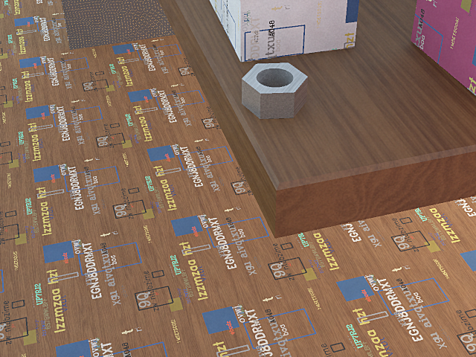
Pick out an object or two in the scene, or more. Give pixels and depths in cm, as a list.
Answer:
- nut (271, 97): 31.7 cm

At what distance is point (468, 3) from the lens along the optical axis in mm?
326

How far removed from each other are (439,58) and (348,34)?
1.82 inches

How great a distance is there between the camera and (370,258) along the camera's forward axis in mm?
1537

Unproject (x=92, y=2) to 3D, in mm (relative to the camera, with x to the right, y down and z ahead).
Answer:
(-435, -526, 2181)

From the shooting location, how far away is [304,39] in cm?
36.3

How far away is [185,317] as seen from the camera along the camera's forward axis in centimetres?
141.6

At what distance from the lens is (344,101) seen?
0.335 m

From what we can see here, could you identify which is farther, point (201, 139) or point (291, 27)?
point (201, 139)

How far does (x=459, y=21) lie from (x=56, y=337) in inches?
47.04

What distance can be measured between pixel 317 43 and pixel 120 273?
47.48 inches

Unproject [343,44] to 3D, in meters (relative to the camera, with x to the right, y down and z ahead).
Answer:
(0.054, -0.068, 0.371)

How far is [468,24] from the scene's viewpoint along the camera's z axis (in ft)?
1.082

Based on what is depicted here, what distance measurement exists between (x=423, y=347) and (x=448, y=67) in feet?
3.593

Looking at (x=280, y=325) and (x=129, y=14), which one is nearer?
(x=280, y=325)

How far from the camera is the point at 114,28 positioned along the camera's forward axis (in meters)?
2.252

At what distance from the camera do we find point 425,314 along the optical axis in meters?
1.417

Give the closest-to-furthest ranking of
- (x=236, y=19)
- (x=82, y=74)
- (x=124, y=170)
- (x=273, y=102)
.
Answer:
(x=273, y=102) < (x=236, y=19) < (x=124, y=170) < (x=82, y=74)
